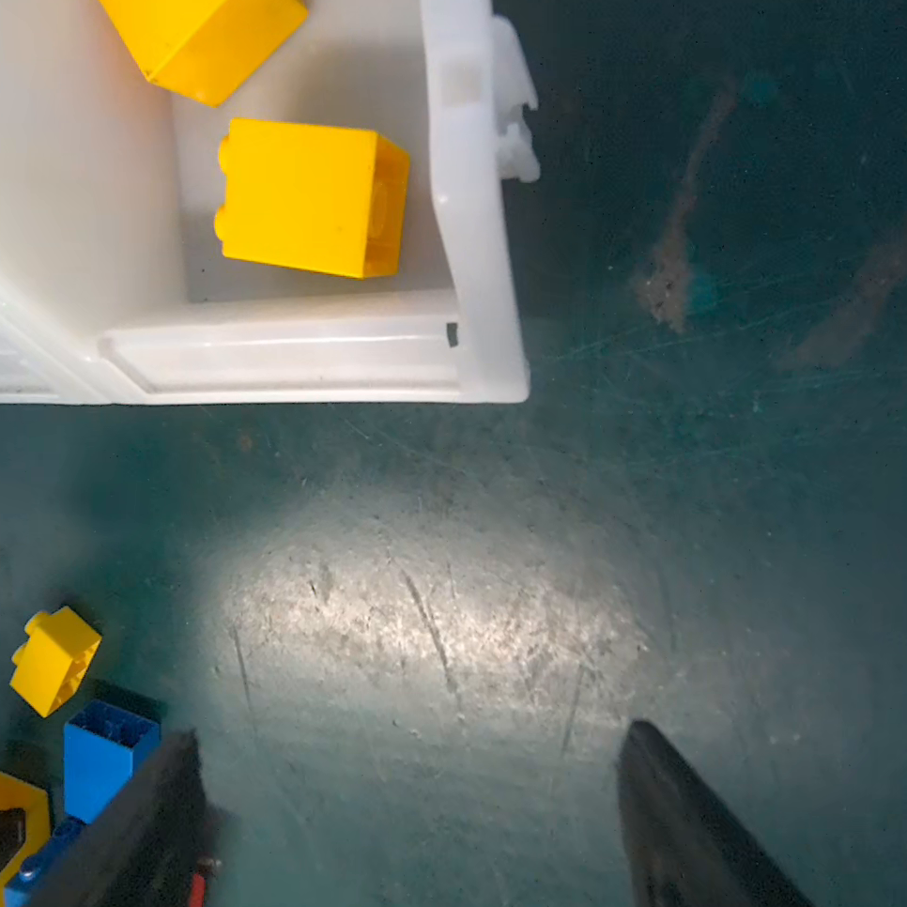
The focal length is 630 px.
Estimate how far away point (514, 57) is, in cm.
10.1
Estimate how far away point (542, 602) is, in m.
0.188
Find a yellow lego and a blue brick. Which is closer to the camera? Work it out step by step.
Yellow lego: at (313, 205), depth ≈ 15.3 cm
Blue brick: at (113, 737), depth ≈ 23.6 cm
Compare the depths: 15.3 < 23.6
Closer: yellow lego
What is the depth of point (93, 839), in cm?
7.2
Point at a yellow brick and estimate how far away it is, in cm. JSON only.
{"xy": [50, 659], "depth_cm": 23.6}
